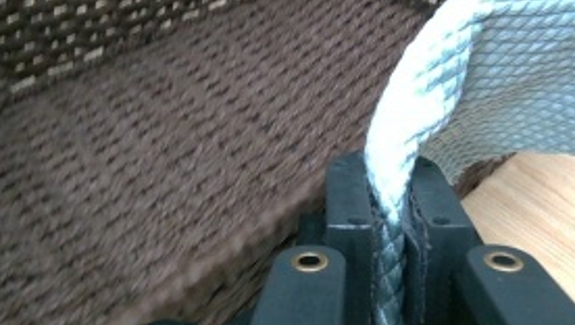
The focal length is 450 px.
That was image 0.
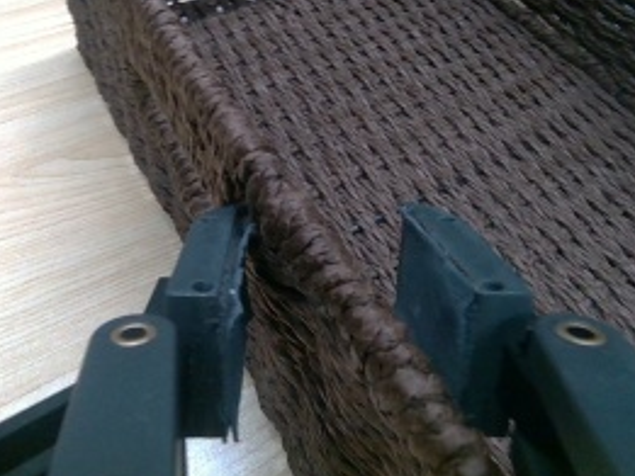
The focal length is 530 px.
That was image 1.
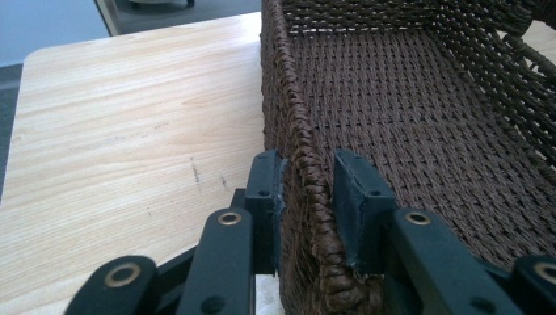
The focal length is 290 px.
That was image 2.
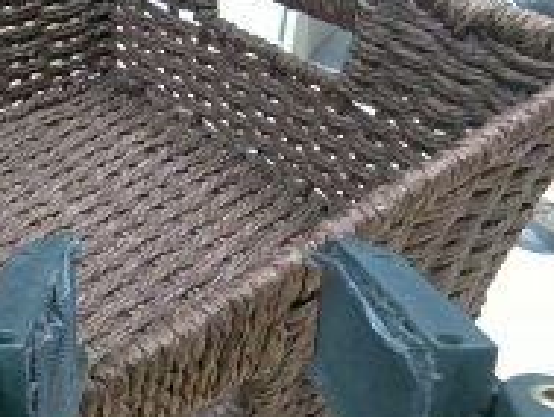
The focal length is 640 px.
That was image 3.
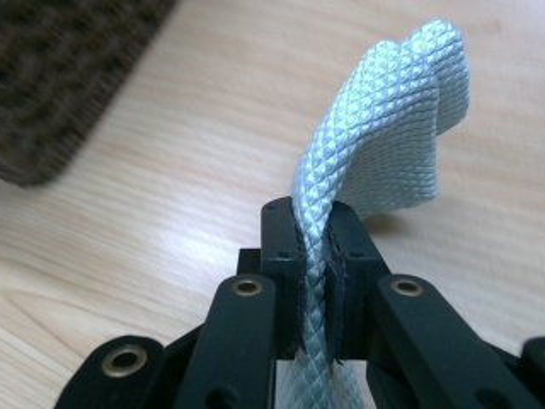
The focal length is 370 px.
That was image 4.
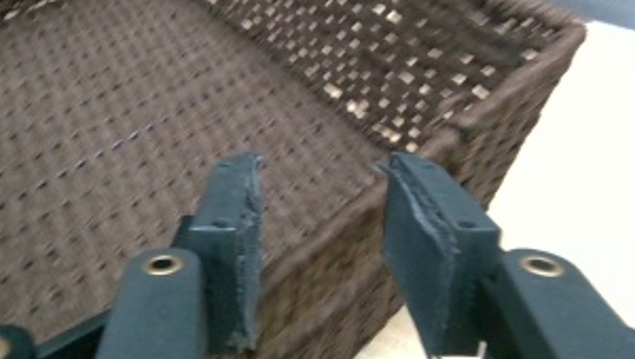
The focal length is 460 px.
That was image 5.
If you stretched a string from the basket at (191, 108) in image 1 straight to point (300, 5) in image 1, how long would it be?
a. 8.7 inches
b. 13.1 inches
a
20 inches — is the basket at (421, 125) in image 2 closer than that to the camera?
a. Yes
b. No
a
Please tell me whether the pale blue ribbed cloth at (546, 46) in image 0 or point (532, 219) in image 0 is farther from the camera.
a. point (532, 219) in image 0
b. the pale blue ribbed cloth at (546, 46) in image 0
a
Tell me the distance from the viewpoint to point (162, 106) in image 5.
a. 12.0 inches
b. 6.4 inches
a
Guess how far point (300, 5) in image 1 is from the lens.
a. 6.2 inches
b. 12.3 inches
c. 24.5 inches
b
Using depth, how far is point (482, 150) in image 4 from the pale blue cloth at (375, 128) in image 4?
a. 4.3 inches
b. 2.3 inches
a
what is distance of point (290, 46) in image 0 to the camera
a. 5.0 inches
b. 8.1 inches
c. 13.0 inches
c
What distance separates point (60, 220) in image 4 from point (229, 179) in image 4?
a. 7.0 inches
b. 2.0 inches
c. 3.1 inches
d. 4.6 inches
c
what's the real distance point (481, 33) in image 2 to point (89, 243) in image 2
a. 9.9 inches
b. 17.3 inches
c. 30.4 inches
b
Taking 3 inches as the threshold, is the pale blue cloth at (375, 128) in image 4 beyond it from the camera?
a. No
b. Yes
b
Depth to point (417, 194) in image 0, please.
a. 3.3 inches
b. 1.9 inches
a
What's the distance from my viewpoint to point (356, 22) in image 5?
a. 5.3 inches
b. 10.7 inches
b
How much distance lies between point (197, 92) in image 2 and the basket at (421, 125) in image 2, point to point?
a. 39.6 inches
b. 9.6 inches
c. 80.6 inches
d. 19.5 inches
b
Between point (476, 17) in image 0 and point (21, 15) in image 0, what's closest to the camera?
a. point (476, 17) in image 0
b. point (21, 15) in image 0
a
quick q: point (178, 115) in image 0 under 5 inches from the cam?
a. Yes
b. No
b
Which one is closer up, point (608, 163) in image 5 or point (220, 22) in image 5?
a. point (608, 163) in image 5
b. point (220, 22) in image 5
a
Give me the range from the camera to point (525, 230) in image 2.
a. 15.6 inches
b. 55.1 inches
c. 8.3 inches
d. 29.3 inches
c
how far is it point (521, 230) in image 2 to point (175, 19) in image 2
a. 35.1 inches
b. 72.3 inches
b
